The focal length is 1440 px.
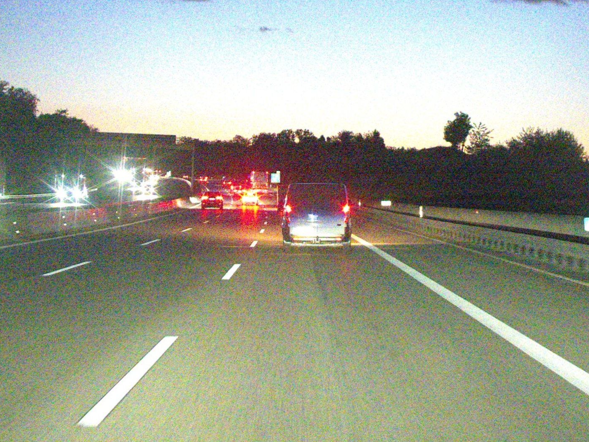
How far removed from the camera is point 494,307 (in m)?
20.5

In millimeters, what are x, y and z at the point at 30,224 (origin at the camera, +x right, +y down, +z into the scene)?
(-9342, 118, 51093)

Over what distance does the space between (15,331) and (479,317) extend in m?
6.23

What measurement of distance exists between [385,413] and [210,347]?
4.70m

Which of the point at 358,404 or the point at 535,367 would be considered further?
the point at 535,367

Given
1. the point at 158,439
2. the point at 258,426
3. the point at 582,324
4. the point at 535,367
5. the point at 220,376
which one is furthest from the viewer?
the point at 582,324

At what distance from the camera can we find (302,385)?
1194 centimetres

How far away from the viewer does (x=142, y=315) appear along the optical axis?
18675 mm

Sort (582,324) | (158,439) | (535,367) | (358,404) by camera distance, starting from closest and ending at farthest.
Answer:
1. (158,439)
2. (358,404)
3. (535,367)
4. (582,324)

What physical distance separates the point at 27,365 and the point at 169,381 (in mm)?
1852

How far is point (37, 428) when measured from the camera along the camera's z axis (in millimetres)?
9622

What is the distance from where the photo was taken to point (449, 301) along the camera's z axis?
21.8m

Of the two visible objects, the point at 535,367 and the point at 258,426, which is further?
the point at 535,367

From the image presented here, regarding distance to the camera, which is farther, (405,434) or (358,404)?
(358,404)

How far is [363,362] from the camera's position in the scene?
536 inches

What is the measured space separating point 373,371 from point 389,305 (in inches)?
306

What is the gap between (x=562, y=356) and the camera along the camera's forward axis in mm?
14289

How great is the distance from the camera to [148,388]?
11.7 meters

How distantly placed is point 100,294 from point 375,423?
12.6 metres

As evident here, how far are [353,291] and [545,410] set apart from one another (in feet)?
43.9

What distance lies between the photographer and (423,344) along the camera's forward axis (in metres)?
15.2

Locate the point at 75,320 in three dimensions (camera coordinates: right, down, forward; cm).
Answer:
(-270, 122, 1776)

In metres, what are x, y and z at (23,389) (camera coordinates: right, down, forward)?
(-2.16, 1.33, 11.51)
